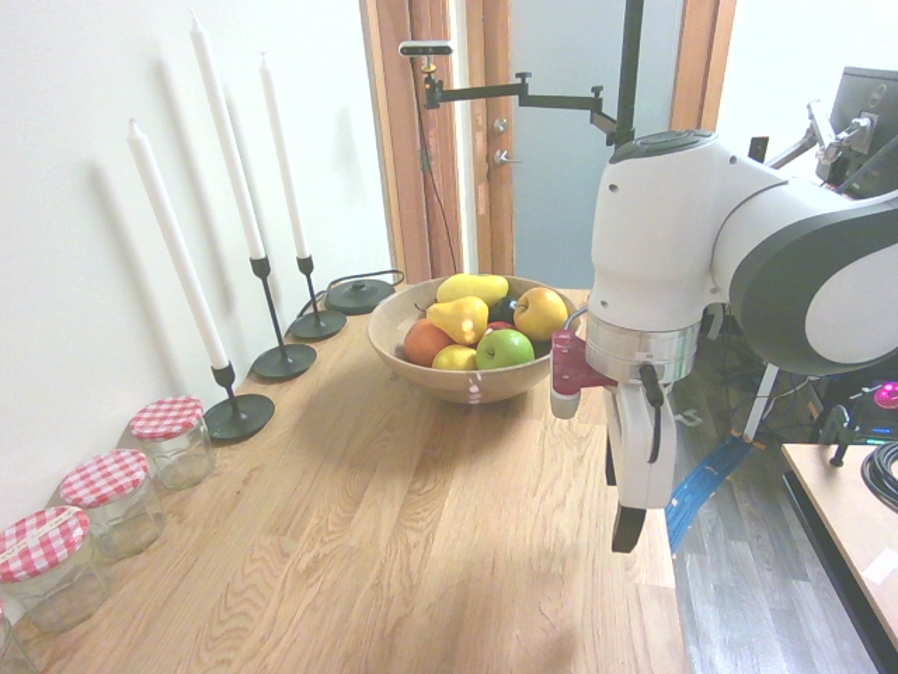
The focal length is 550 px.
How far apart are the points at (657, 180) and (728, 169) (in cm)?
5.3
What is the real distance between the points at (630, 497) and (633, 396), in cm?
7.4
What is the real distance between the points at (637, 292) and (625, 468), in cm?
12.6
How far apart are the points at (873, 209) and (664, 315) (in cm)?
13.7
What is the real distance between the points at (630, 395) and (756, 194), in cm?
16.4
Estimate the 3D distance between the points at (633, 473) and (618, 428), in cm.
4.8
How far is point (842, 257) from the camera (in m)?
0.290
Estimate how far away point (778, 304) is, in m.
0.311
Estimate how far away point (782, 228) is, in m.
0.325
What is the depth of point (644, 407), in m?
0.401
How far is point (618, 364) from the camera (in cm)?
42.7
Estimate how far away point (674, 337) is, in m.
0.407
